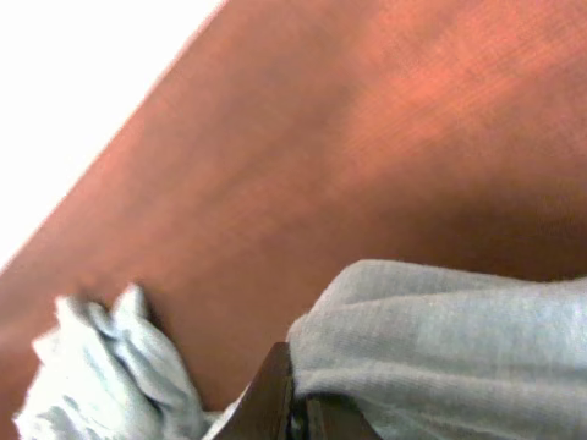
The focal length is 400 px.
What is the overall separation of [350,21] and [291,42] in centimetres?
3.5

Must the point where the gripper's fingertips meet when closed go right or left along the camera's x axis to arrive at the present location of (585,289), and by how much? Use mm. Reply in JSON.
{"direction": "right", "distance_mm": 81}

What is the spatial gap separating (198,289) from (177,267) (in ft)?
0.09

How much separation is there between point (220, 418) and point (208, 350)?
1.52 inches

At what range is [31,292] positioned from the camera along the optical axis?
17.56 inches

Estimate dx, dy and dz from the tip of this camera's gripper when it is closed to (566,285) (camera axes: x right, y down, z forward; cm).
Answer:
(7.9, -1.6, 1.9)

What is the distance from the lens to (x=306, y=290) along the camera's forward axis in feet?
0.63

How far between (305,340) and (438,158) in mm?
94

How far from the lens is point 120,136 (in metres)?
0.32

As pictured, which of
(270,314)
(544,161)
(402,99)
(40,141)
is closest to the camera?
(544,161)

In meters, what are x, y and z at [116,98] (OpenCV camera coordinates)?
(-0.134, -0.092, 0.300)

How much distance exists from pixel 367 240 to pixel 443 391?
8.2cm

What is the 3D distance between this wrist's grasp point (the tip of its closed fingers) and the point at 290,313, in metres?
0.10

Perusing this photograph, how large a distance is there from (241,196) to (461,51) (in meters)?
0.13

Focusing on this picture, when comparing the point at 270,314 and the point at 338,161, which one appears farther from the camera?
the point at 270,314

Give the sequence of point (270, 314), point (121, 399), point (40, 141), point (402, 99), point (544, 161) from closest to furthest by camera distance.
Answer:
1. point (544, 161)
2. point (402, 99)
3. point (270, 314)
4. point (121, 399)
5. point (40, 141)

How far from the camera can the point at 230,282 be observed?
0.23m

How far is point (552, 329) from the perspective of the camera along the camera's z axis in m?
0.10

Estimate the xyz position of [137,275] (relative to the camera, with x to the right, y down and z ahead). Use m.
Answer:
(-0.115, 0.041, 0.294)

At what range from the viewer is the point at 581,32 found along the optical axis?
0.12 meters

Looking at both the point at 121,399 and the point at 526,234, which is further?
the point at 121,399

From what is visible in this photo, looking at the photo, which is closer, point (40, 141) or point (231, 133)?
point (231, 133)

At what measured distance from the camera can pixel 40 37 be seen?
25.1cm

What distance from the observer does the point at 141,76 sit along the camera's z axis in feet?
0.94

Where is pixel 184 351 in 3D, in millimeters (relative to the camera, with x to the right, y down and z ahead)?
(-70, 84, 253)

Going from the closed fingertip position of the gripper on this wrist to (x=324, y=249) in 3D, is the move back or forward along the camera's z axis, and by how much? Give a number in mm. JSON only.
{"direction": "forward", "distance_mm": 91}

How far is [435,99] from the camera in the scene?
153mm
